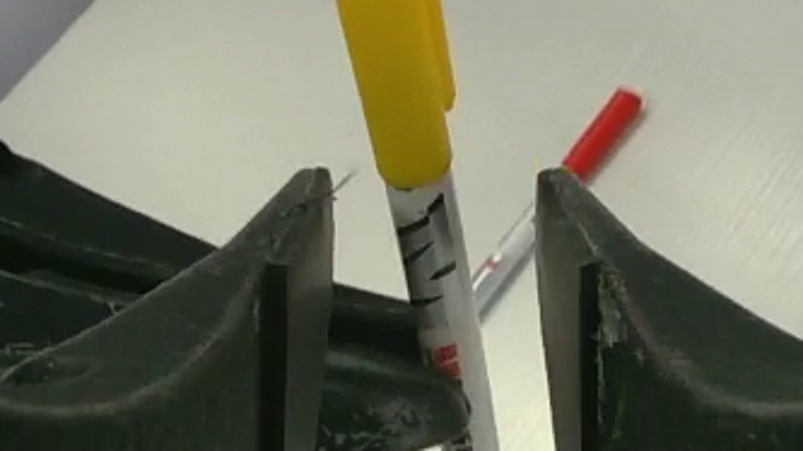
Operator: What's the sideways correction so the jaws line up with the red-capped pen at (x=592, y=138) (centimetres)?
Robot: 6.2 cm to the right
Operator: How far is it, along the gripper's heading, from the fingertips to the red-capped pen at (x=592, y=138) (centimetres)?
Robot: 14.2 cm
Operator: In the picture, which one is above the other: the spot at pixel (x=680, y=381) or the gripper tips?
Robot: the gripper tips
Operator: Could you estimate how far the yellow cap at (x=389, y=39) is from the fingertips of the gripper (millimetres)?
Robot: 41 mm
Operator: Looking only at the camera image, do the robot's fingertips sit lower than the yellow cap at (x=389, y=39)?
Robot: yes
